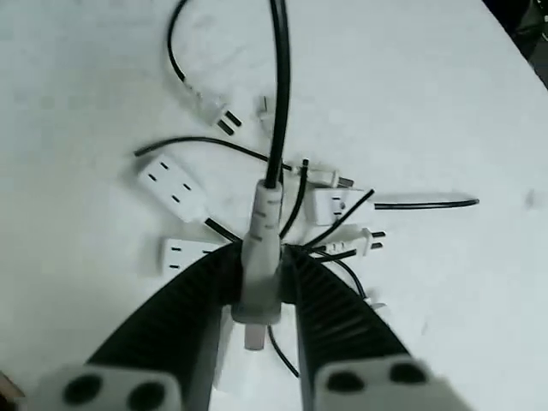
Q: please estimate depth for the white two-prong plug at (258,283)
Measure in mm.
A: 125
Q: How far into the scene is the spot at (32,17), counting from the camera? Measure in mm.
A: 290
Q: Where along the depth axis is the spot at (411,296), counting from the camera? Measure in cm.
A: 33.0
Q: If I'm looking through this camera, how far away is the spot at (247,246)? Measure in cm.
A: 12.5
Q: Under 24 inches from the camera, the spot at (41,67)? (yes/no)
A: yes
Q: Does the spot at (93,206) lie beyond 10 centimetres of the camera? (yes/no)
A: yes
